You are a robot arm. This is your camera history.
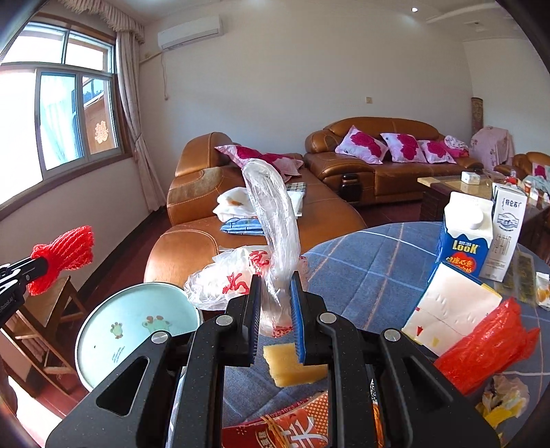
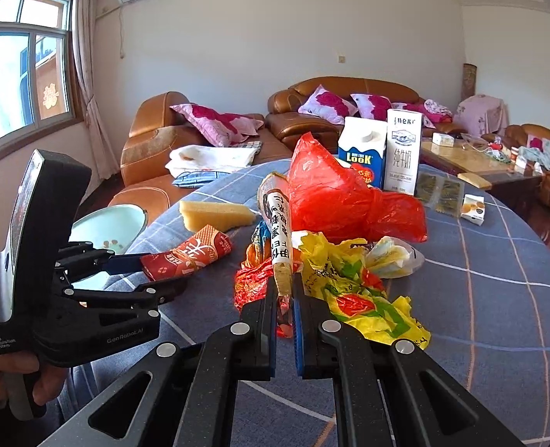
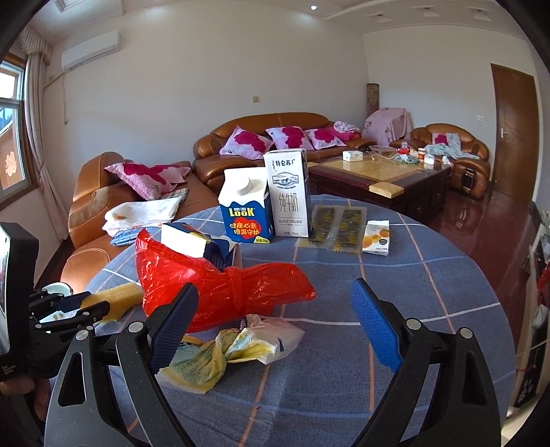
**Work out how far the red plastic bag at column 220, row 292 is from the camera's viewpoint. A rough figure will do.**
16 cm

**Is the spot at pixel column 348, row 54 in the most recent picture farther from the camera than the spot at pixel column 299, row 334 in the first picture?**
yep

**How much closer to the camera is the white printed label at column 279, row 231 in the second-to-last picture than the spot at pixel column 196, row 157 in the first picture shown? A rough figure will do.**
118 cm

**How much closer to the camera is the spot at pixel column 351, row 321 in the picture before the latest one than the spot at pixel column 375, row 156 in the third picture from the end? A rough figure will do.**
166 cm

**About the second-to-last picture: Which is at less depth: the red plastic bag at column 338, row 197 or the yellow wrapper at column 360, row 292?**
the yellow wrapper

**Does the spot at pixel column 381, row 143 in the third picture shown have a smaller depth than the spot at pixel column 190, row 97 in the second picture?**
nope

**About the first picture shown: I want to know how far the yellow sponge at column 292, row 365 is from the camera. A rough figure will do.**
13 cm

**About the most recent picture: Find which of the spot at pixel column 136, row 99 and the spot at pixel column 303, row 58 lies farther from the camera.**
the spot at pixel column 303, row 58

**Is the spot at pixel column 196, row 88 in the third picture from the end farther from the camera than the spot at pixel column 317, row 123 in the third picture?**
nope

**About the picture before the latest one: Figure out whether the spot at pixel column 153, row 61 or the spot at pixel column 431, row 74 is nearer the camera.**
the spot at pixel column 153, row 61

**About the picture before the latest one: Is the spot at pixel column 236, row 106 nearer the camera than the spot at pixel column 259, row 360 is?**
nope

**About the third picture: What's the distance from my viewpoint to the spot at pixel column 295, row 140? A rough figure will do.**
231 cm

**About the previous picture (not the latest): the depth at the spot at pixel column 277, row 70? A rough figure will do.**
228 cm

